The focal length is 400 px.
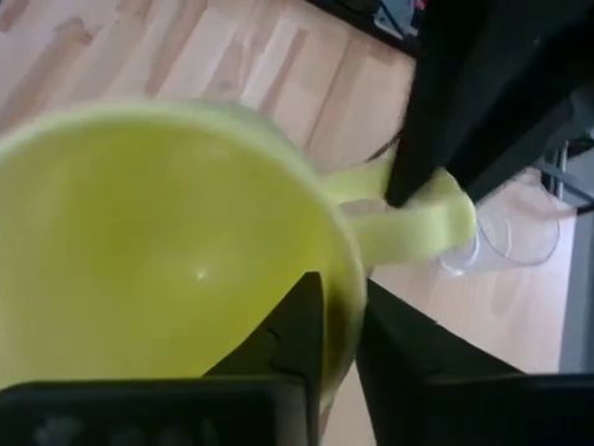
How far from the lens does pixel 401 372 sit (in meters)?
0.07

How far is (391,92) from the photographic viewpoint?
56.1cm

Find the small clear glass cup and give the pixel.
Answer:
[511, 236]

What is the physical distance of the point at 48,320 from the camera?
0.13 m

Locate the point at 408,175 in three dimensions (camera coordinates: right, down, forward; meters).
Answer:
(0.033, -0.014, 0.119)

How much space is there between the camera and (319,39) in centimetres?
54.8

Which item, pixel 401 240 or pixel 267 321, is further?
pixel 401 240

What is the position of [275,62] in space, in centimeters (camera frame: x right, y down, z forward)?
(-2.8, -20.7, 51.9)

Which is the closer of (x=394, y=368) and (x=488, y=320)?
(x=394, y=368)

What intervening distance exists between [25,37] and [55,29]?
31mm

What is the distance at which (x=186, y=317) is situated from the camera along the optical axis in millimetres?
146

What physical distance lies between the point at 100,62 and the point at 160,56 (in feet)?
0.21

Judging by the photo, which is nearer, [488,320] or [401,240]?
[401,240]

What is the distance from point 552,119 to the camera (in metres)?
0.11

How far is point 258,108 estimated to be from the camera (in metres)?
0.50

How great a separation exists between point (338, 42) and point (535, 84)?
481 mm

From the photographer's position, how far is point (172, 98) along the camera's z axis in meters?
0.47

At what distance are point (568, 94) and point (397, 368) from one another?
0.312ft
